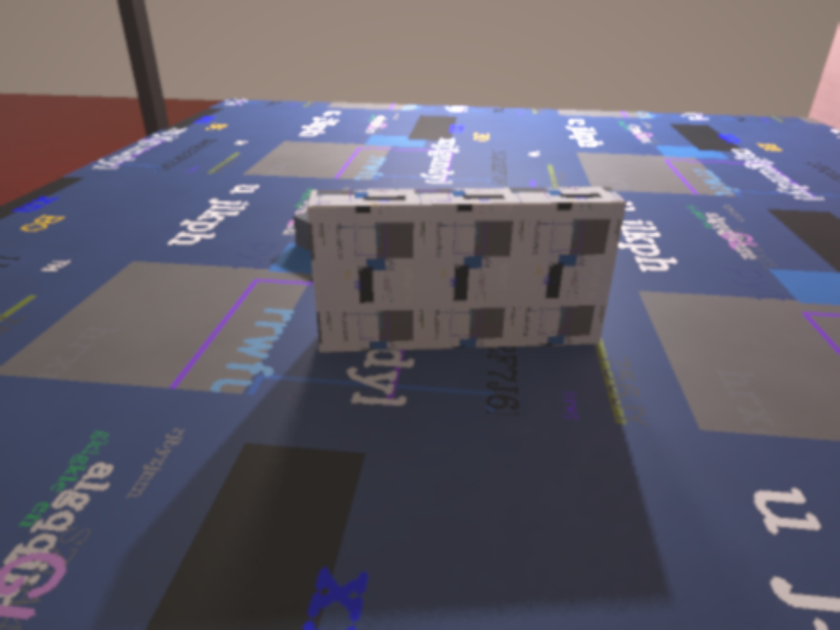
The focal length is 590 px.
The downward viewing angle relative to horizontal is 30 deg.
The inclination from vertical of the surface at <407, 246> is 0 deg.
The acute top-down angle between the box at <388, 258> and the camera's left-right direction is 4 deg.
